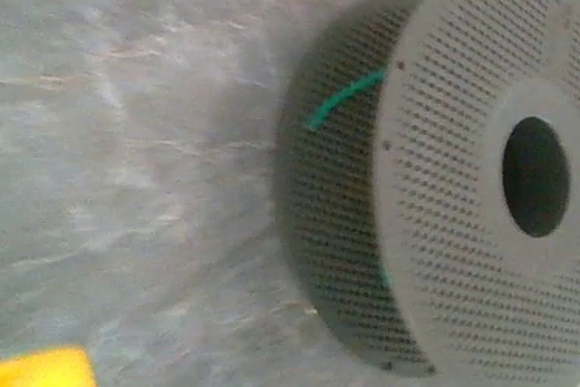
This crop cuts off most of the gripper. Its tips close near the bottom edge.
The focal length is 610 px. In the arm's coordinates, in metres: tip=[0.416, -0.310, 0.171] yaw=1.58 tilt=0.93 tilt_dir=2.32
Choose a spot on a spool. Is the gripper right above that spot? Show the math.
Spool: pixel (458, 203)
Going straight down, the gripper lands at: (72, 297)
Gap right in the picture ≈ 0.116 m
Gap up in the picture ≈ 0.031 m
Picture right, in the arm's axes = (cos(yaw), sin(yaw)) = (cos(1.58), sin(1.58)) = (-0.009, 1.000)
Picture up, in the arm's axes = (-sin(yaw), cos(yaw)) = (-1.000, -0.009)
Move = gap right × picture right + gap up × picture up = 0.116 × (-0.009, 1.000) + 0.031 × (-1.000, -0.009) = (-0.032, 0.116) m
Target = tip + move = (0.416, -0.310) + (-0.032, 0.116) = (0.384, -0.194) m
Length of the move = √((-0.032)² + 0.116²) = 0.120 m
Lined up (within 0.02 m)? 0.120 ≥ 0.02, so no
